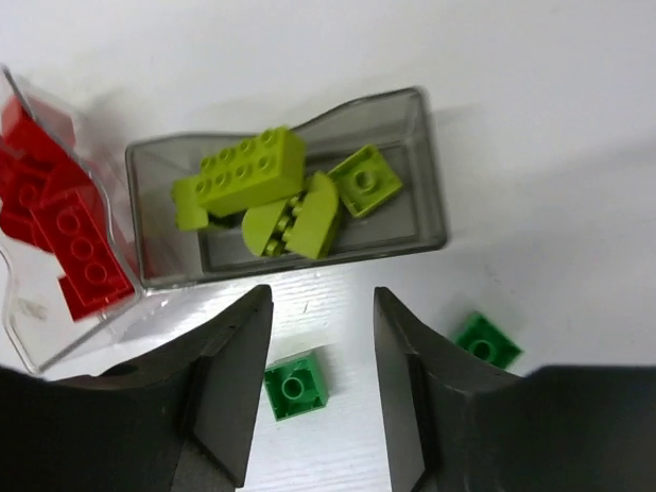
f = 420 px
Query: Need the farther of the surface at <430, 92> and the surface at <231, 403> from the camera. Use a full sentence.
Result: Of the surface at <430, 92> and the surface at <231, 403>, the more remote from the camera is the surface at <430, 92>.
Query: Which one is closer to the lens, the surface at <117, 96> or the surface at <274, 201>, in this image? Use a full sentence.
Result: Between the surface at <117, 96> and the surface at <274, 201>, the lens is nearest to the surface at <274, 201>.
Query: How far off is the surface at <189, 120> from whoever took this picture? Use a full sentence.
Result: The depth of the surface at <189, 120> is 287 mm.
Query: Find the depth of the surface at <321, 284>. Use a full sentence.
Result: The depth of the surface at <321, 284> is 268 mm.
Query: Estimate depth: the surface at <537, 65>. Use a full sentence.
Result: The estimated depth of the surface at <537, 65> from the camera is 251 mm.
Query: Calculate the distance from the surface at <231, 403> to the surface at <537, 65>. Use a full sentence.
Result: The segment joining the surface at <231, 403> and the surface at <537, 65> has a length of 263 mm.
